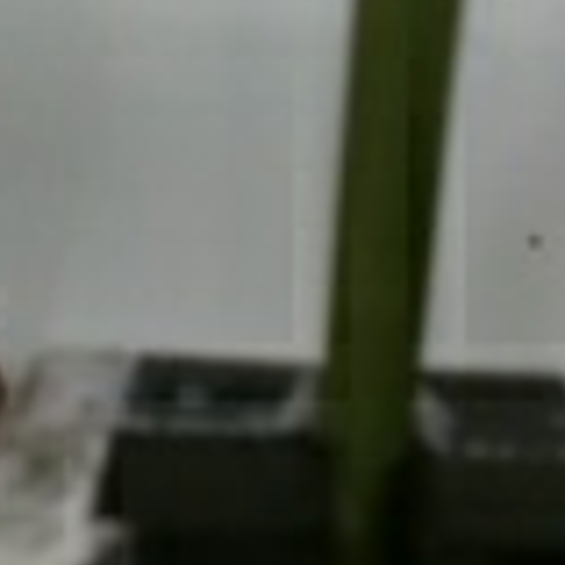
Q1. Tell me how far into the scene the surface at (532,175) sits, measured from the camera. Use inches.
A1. Estimated at 13.3 in.

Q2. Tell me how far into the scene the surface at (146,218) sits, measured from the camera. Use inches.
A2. Estimated at 13.6 in.

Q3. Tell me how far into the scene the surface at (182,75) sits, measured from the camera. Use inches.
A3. Estimated at 13.1 in.

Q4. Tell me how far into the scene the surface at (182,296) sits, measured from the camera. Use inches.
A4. Estimated at 13.9 in.

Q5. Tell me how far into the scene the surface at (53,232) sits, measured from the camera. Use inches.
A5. Estimated at 13.7 in.

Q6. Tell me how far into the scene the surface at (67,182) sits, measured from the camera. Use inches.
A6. Estimated at 13.5 in.

